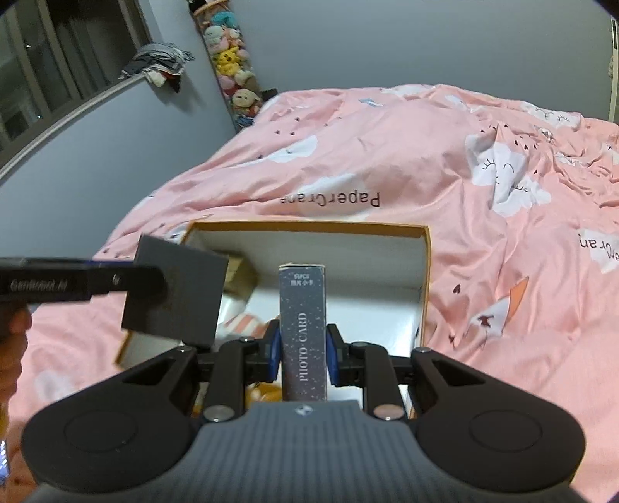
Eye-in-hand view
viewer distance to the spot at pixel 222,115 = 188.8 centimeters
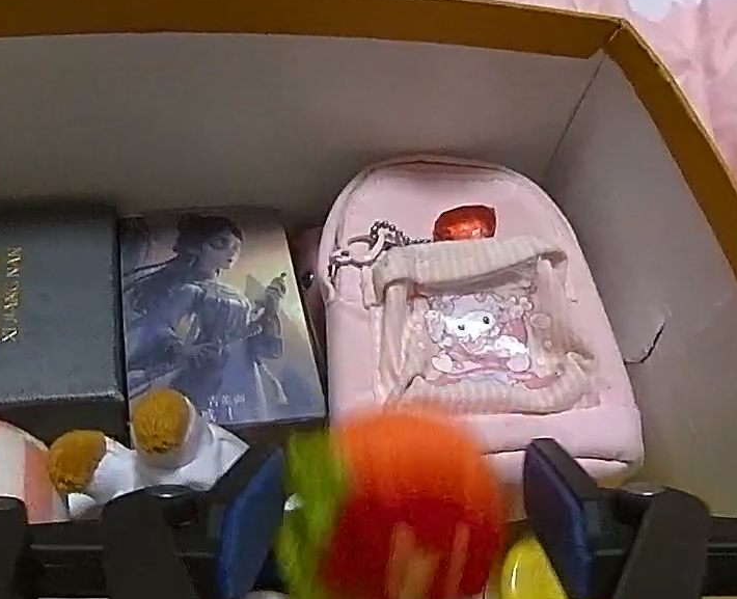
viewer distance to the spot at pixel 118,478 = 18.8 centimeters
